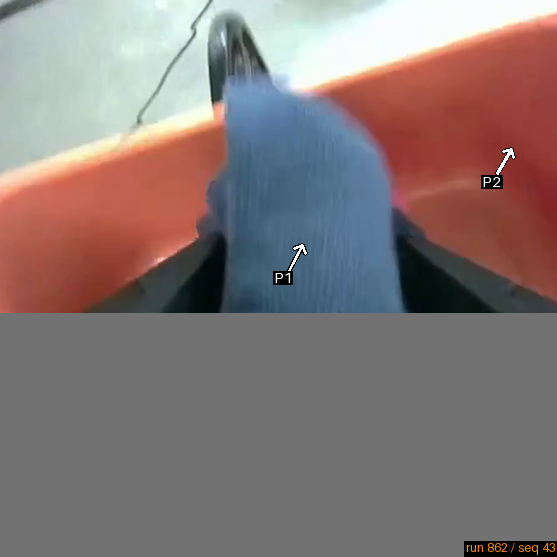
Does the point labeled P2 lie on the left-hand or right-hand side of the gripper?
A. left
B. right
B
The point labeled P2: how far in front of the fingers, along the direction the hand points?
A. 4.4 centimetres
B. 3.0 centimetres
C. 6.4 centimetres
B
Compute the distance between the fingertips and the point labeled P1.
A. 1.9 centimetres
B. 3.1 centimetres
B
